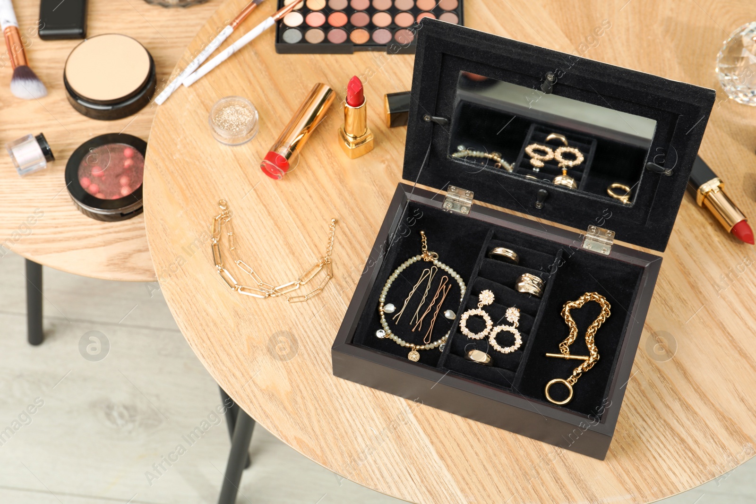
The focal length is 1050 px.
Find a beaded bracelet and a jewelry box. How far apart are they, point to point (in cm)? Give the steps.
Beaded bracelet: at (385, 293), depth ≈ 76.5 cm
Jewelry box: at (477, 221), depth ≈ 77.6 cm
Gap in the image plane ≈ 8.6 cm
Depth gap = 77.6 - 76.5 = 1.1 cm
Total distance = sqrt(gap in the image plane^2 + depth gap^2) = sqrt(8.6^2 + 1.1^2) = 8.7 cm
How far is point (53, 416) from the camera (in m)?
1.107
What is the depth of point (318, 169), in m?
0.833
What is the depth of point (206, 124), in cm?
84.8
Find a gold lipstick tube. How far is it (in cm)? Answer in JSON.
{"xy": [298, 132], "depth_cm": 82.5}
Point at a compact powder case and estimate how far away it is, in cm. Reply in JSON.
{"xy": [109, 77], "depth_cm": 90.8}
